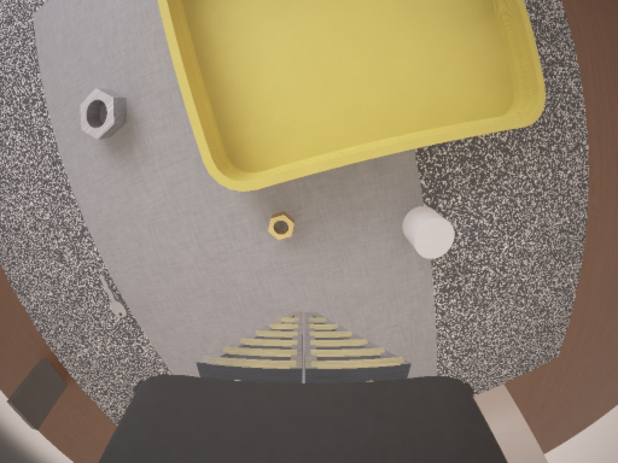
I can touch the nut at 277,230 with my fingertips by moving 2 centimetres left, 1 centimetre up and 9 centimetres forward.
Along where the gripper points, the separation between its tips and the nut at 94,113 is 9 centimetres.
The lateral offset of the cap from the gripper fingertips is 8 centimetres right.
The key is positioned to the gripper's left.
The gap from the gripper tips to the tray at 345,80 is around 15 centimetres.
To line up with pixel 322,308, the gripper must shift right.
